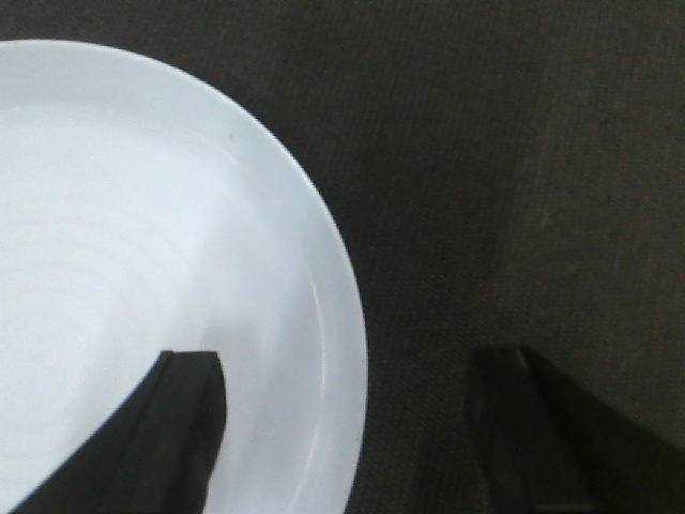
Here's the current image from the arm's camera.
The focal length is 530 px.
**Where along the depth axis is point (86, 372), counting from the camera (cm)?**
Roughly 14 cm from the viewpoint.

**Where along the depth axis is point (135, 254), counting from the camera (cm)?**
Roughly 15 cm from the viewpoint.

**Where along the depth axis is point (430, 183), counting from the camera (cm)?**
Roughly 17 cm from the viewpoint.

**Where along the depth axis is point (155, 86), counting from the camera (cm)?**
Roughly 15 cm from the viewpoint.

